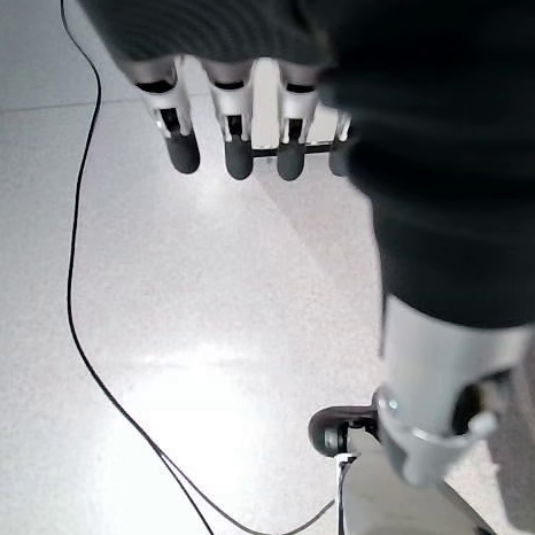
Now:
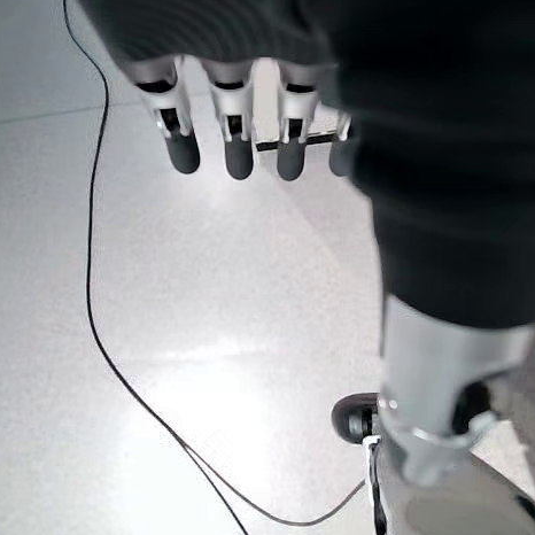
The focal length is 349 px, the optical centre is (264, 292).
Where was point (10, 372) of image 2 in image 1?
out of view
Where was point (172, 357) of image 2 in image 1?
[151, 361]
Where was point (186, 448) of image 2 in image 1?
[161, 454]
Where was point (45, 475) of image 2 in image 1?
[15, 477]
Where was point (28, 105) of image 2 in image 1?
[18, 96]
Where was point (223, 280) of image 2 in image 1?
[207, 285]
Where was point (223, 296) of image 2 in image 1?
[206, 301]
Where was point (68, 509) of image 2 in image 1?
[37, 512]
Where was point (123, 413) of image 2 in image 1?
[98, 416]
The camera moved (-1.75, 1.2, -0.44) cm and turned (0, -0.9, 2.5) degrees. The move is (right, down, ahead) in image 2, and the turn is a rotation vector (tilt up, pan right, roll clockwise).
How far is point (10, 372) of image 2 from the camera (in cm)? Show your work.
Match in image 1: out of view, so can't triangulate
Estimated depth ≈ 60.1 cm
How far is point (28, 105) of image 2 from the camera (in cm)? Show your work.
Match in image 1: (18, 96)
Lens distortion: too large to triangulate
Estimated depth ≈ 79.0 cm
